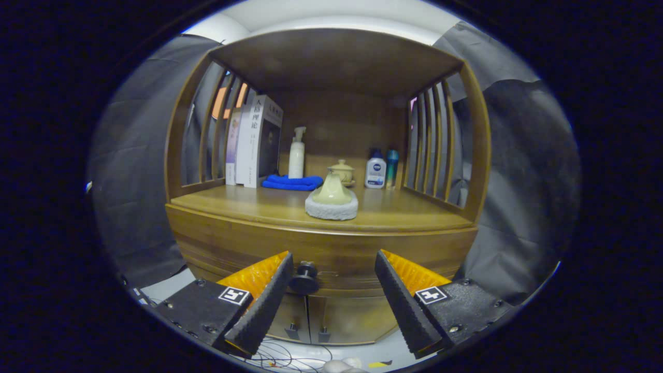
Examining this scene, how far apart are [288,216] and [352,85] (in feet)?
1.58

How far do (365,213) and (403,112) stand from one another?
46.9 cm

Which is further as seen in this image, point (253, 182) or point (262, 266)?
point (253, 182)

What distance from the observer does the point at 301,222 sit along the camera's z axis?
0.19 meters

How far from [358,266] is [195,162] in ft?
3.64

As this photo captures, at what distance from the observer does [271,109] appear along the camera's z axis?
380 mm

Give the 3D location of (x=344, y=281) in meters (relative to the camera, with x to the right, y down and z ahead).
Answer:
(0.012, 0.146, 0.197)

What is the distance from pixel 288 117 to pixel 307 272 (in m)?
0.52

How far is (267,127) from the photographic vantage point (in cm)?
38.2

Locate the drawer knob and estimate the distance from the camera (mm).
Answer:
(305,278), 156 mm

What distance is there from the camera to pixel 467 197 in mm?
222

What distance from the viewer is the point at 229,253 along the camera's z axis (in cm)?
18.9

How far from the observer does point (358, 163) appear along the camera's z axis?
524mm

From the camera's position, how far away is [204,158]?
280 millimetres

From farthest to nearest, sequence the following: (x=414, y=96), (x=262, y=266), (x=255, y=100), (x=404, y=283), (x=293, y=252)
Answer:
(x=414, y=96)
(x=255, y=100)
(x=293, y=252)
(x=262, y=266)
(x=404, y=283)

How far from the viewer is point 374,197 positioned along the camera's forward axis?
0.38 metres

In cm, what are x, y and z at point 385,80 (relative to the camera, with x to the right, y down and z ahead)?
(13.8, -35.2, 35.7)

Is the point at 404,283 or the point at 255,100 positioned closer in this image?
the point at 404,283
